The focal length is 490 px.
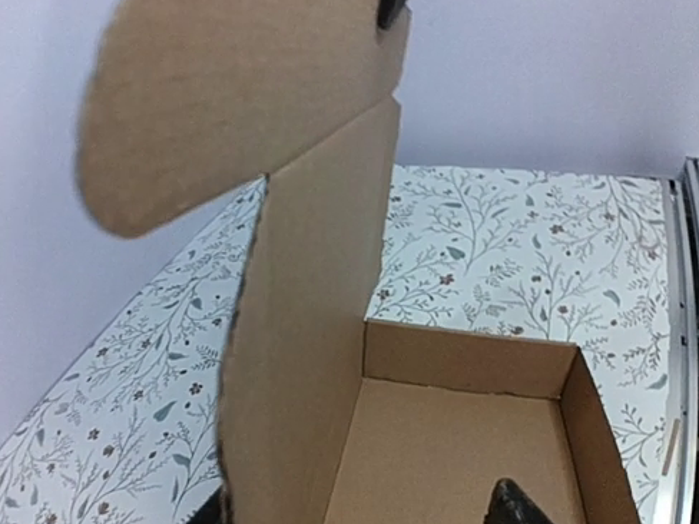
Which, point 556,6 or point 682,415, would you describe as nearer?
point 682,415

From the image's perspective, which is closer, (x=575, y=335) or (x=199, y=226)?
(x=575, y=335)

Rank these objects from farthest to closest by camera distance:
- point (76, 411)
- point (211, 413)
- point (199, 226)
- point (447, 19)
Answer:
point (199, 226) > point (447, 19) > point (76, 411) > point (211, 413)

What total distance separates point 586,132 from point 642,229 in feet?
0.73

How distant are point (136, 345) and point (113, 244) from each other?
16.0 centimetres

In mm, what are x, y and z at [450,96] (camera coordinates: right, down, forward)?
(164, -271, 757)

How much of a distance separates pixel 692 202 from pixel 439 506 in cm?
54.0

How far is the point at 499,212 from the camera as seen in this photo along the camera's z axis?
640 millimetres

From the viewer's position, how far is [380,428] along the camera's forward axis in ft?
1.26

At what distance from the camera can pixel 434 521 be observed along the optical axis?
312mm

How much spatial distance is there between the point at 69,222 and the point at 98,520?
0.39 m

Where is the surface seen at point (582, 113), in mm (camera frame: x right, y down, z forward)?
(358, -228, 670)

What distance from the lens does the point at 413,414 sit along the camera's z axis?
39.6cm

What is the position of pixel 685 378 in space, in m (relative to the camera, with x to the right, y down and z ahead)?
(0.316, 0.112, 0.378)

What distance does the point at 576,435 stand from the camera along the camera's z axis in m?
0.34

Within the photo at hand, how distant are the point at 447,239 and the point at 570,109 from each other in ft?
0.99

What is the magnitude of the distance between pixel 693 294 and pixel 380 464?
387mm

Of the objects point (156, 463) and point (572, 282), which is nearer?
point (156, 463)

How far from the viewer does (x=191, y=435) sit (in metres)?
0.47

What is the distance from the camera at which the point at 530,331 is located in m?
0.47

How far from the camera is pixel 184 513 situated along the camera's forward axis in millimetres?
398

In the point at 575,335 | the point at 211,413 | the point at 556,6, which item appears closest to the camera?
the point at 575,335

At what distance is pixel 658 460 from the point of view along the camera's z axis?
1.052 ft
